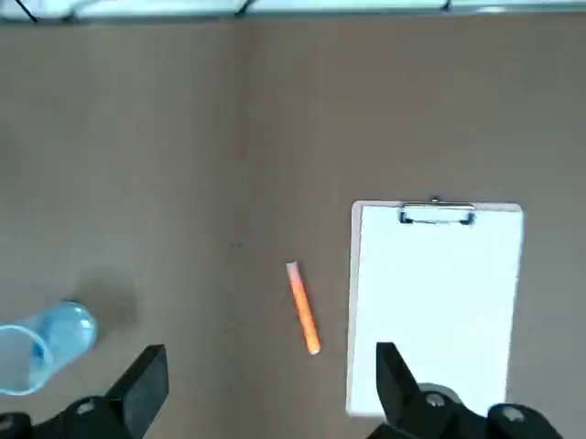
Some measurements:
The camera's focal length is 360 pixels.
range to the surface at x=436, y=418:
3 inches
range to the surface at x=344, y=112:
19 inches
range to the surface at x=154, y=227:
20 inches
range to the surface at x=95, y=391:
21 inches
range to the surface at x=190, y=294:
20 inches
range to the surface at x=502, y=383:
19 inches
